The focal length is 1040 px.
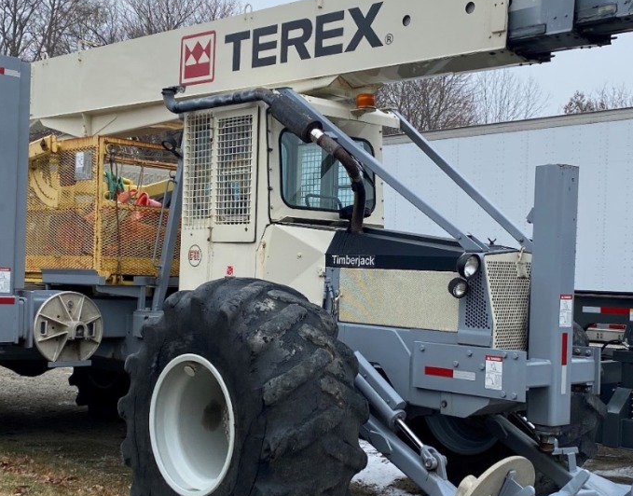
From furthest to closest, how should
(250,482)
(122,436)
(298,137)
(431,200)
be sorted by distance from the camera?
(431,200)
(122,436)
(298,137)
(250,482)

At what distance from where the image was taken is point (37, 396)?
1211cm

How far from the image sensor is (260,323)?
5234mm

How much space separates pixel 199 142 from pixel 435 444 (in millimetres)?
2598

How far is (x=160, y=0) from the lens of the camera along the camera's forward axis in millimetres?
36545

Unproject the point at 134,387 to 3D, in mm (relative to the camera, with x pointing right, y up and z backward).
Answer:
(-1033, -793, -5937)

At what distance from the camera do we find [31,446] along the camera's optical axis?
8.81 m

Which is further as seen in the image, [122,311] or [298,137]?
[122,311]

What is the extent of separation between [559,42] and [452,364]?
181 centimetres

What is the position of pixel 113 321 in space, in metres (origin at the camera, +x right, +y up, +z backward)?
(-1.49, -0.54, -7.66)

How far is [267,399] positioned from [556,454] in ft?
6.96

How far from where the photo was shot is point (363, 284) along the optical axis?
6051 mm

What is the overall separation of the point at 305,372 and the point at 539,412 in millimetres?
1347

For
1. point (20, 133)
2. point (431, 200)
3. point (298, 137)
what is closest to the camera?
point (298, 137)

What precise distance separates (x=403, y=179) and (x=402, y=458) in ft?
25.6

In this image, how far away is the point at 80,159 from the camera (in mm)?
7795

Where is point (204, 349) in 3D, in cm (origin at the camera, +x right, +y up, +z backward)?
(-59, -53, -549)

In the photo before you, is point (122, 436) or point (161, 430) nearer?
point (161, 430)

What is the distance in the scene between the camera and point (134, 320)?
7503mm

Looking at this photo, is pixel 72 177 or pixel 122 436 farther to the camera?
pixel 122 436

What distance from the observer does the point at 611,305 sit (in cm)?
991

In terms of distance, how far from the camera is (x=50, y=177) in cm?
808

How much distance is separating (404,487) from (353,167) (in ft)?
9.66
